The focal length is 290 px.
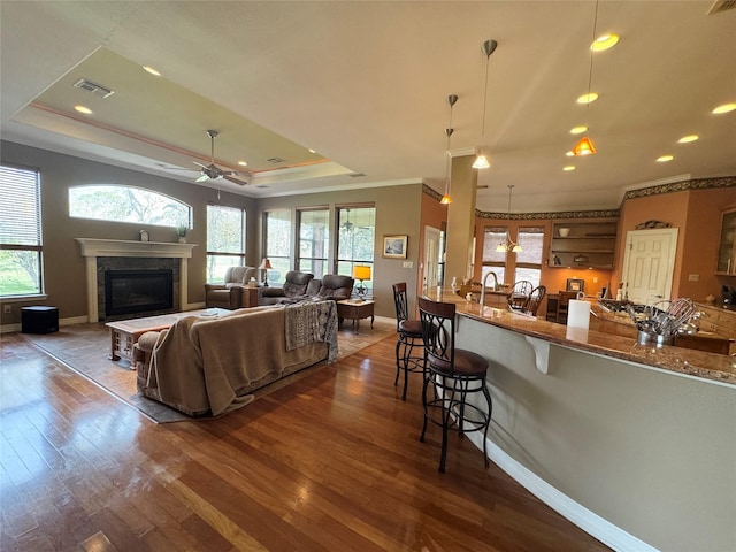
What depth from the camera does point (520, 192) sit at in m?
6.96

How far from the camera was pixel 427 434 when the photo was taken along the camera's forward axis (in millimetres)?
2391

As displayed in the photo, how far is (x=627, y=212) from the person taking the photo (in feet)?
20.2

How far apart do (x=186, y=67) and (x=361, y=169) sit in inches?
126

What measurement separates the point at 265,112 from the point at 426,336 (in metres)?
2.94

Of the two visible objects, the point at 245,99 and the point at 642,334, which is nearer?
the point at 642,334

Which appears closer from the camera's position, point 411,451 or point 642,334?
point 642,334

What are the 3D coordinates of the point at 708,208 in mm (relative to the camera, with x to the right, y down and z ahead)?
(5678, -1120, 4848)

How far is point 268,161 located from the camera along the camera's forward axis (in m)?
5.84

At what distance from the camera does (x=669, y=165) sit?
15.1 feet

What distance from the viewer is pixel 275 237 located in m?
8.09

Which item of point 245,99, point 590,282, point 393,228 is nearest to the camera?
point 245,99

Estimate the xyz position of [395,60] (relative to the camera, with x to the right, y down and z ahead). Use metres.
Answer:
(0.21, -1.71, 2.30)

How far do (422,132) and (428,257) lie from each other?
3.14 metres

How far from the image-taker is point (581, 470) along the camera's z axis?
1.61 metres

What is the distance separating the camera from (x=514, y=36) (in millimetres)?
2016

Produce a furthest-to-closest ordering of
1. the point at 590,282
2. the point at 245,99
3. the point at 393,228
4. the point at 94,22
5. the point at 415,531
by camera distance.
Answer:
the point at 590,282 → the point at 393,228 → the point at 245,99 → the point at 94,22 → the point at 415,531

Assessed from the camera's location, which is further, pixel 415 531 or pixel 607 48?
pixel 607 48

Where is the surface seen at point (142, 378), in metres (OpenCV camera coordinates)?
(-2.12, 0.96, 2.73)

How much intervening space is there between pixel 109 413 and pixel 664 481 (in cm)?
372

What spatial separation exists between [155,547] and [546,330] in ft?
7.57

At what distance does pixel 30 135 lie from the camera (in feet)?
13.9

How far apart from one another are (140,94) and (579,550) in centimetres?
554
